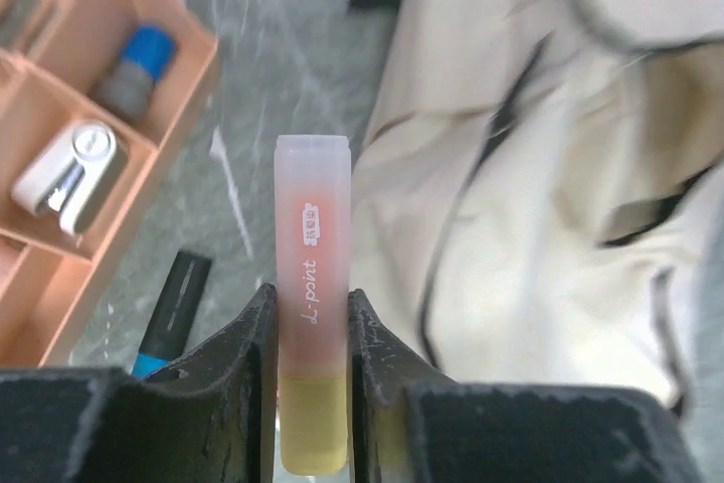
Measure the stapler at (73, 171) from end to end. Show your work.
Actual span ≈ 6.2 cm
Opposite edges: (45, 214), (105, 125)
Span in the image = √((105 - 45)² + (214 - 125)²) = 107 px
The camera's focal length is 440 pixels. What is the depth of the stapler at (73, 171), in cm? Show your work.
Depth = focal length × actual span / span in the image = 440 × 6.2 / 107 = 25.5 cm
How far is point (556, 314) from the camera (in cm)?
32.7
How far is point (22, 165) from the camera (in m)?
0.245
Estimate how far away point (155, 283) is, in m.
0.302
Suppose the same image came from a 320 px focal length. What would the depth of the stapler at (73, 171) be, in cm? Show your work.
Depth = focal length × actual span / span in the image = 320 × 6.2 / 107 = 18.5 cm
